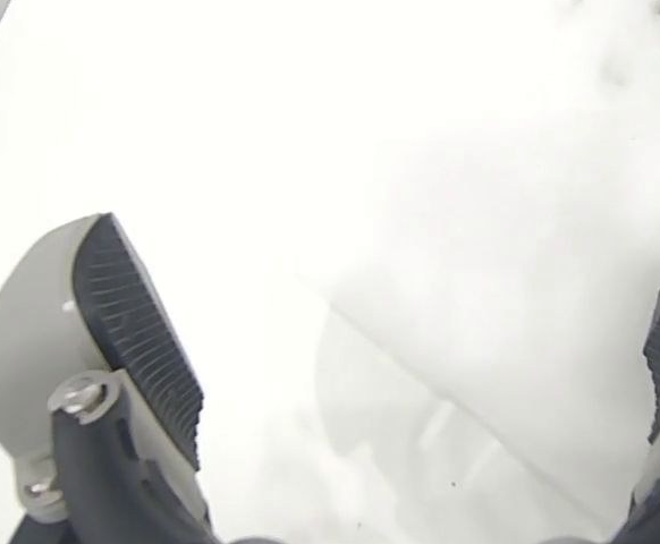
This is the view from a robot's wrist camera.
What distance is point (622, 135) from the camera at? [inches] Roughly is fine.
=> Somewhere near 5 in.
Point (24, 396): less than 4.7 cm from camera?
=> no
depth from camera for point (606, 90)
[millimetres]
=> Roughly 129 mm.
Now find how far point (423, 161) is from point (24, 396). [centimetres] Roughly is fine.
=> approx 11 cm
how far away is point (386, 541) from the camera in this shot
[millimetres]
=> The camera is 157 mm from point (386, 541).
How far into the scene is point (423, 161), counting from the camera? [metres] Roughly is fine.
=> About 0.16 m.
